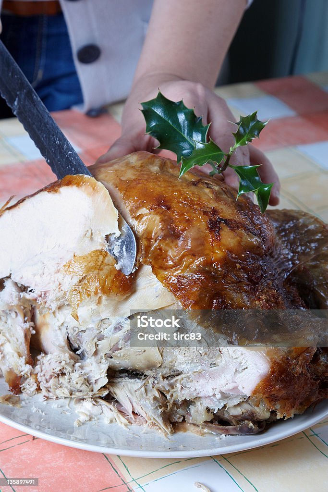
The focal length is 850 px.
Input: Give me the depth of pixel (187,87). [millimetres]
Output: approximately 790 millimetres
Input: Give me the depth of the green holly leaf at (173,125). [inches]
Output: approximately 26.6 inches
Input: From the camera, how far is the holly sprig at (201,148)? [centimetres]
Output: approximately 65.2 centimetres
